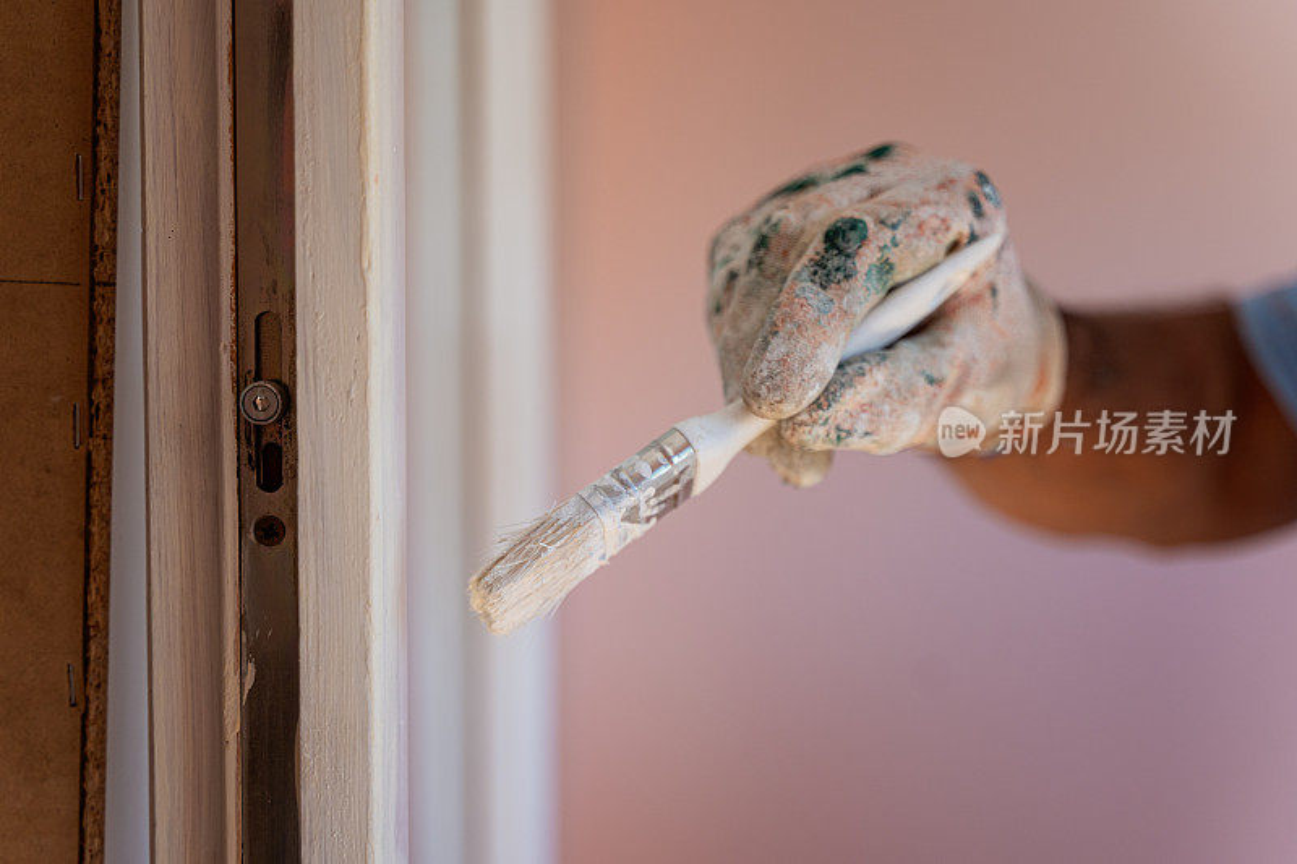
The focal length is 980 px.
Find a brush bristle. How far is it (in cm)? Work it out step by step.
Location: (539, 566)
Edges: (479, 616), (595, 516)
Apparent span = sqrt((595 - 479)**2 + (616 - 516)**2) = 153 px
Real span ~ 4.1 cm
Distance from the camera = focal length * real span / apparent span = 980 * 4.1 / 153 = 26.3 cm
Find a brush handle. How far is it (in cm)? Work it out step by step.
Location: (863, 337)
Edges: (691, 493), (1002, 237)
Apparent span = sqrt((1002 - 691)**2 + (493 - 237)**2) = 403 px
Real span ~ 11.5 cm
Distance from the camera = focal length * real span / apparent span = 980 * 11.5 / 403 = 28.0 cm
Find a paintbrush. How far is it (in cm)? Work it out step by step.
Location: (673, 469)
Edges: (479, 610), (999, 235)
Apparent span = sqrt((999 - 479)**2 + (610 - 235)**2) = 641 px
Real span ~ 17.4 cm
Distance from the camera = focal length * real span / apparent span = 980 * 17.4 / 641 = 26.6 cm
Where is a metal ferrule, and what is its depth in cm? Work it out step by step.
Location: (642, 490)
Edges: (603, 527), (691, 444)
Apparent span = sqrt((691 - 603)**2 + (527 - 444)**2) = 121 px
Real span ~ 3.3 cm
Distance from the camera = focal length * real span / apparent span = 980 * 3.3 / 121 = 26.7 cm
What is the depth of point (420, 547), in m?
0.310
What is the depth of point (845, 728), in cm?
31.3
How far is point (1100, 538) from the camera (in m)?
0.308
